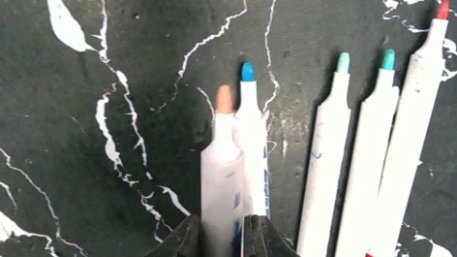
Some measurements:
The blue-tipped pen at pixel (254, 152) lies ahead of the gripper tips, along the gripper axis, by 1 inch.
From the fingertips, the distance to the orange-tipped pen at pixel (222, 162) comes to 1 inch.
